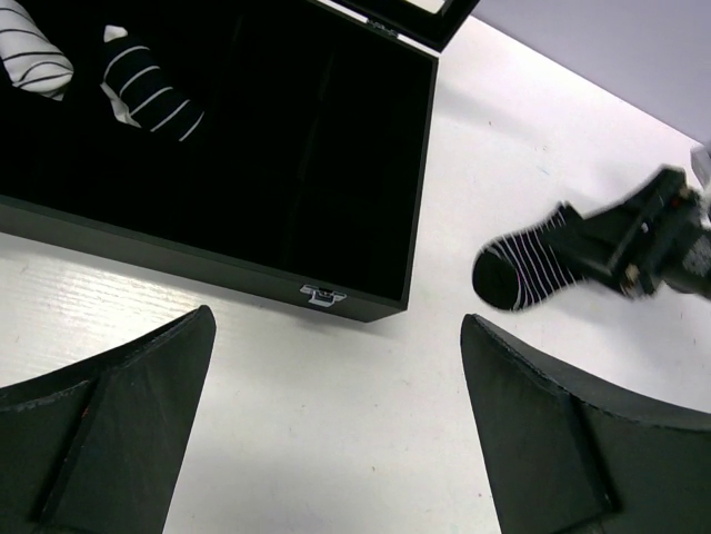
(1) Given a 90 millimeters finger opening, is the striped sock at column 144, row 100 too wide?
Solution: No.
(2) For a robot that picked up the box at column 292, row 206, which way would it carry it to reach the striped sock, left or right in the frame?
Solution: Left.
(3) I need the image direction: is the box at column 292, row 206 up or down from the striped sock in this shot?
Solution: Down.
